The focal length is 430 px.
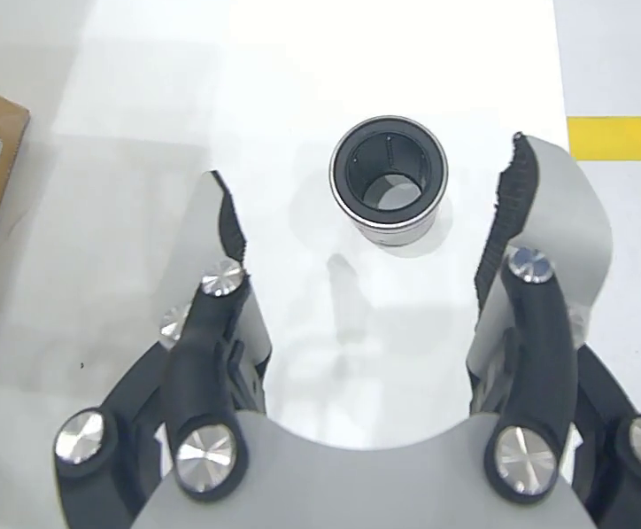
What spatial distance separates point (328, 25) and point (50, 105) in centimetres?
19.9

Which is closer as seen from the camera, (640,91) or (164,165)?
(164,165)

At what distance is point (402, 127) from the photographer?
0.569 ft

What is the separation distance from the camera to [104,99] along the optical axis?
0.945 feet

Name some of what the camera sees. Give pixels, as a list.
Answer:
- upright black sleeve [390, 197]

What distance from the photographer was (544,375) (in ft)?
0.226

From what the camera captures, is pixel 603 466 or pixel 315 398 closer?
pixel 603 466

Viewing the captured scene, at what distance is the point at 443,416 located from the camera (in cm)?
22.8

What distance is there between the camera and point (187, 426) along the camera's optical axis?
2.88 inches

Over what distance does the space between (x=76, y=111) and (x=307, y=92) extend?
6.29 inches

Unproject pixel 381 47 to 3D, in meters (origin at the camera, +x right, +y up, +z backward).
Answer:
(0.036, 0.138, -0.248)

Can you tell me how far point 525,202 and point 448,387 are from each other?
0.161m

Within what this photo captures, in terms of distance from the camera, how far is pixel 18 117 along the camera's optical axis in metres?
0.288

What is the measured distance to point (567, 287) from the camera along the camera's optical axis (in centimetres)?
8.0

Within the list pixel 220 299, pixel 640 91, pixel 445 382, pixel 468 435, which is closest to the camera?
pixel 468 435

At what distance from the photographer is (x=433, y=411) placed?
229 millimetres

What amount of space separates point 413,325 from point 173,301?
0.532 feet

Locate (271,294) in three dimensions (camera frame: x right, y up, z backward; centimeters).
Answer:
(-2.8, -1.6, -25.3)
